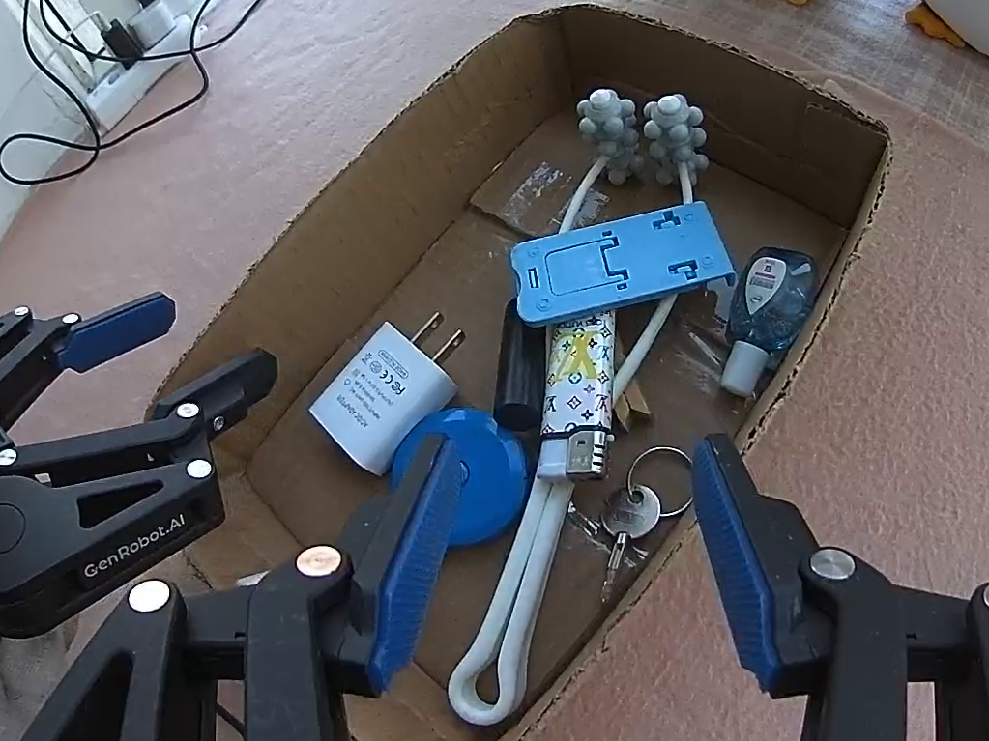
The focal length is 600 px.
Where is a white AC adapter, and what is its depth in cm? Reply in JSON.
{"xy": [391, 384], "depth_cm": 20.7}
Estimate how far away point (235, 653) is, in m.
0.060
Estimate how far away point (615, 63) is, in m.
0.262
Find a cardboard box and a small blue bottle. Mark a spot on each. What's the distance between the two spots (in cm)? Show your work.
Cardboard box: at (482, 161), depth ≈ 27.1 cm
Small blue bottle: at (777, 288), depth ≈ 20.3 cm
Difference across the image ≈ 12.9 cm
Depth difference = 27.1 - 20.3 = 6.8 cm
Distance = sqrt(difference across the image^2 + depth difference^2) = sqrt(12.9^2 + 6.8^2) = 14.6 cm
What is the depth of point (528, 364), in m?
0.208
